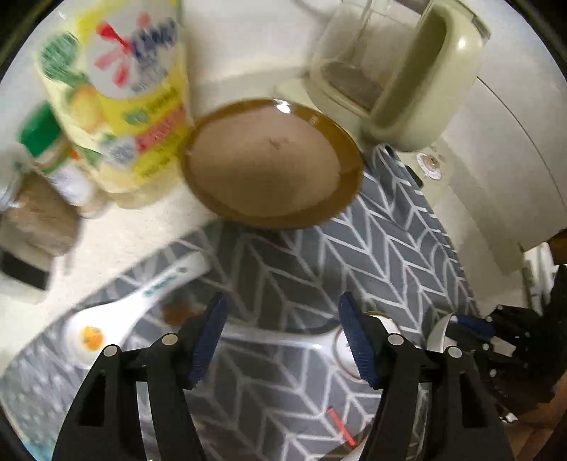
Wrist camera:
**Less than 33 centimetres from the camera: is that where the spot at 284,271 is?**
Yes.

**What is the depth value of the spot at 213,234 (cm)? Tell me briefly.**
The camera sees the spot at 213,234 at a depth of 14.7 centimetres.

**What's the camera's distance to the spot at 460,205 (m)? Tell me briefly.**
The camera sees the spot at 460,205 at a depth of 0.219 metres.

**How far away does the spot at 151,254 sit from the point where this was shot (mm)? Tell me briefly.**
The distance between the lens and the spot at 151,254 is 133 millimetres.

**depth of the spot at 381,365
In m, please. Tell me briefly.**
The spot at 381,365 lies at roughly 0.062 metres from the camera.

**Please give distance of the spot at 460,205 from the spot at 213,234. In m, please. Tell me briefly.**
Straight-line distance, the spot at 460,205 to the spot at 213,234: 0.300 metres.

